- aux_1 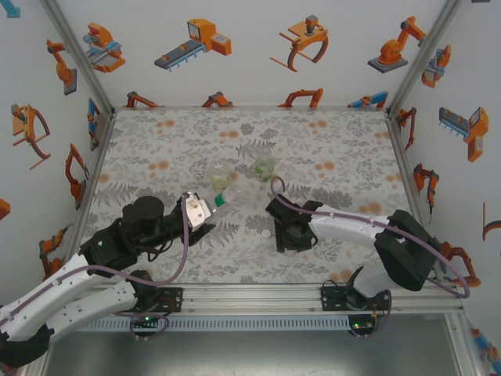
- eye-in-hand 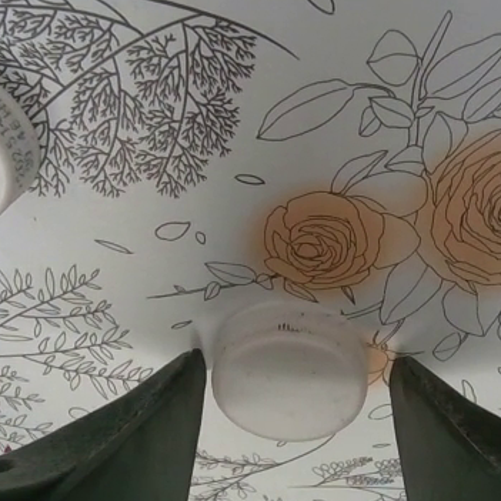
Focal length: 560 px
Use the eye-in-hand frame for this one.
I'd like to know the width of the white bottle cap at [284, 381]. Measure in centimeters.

4.0

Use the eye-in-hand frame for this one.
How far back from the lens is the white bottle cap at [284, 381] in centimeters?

13.9

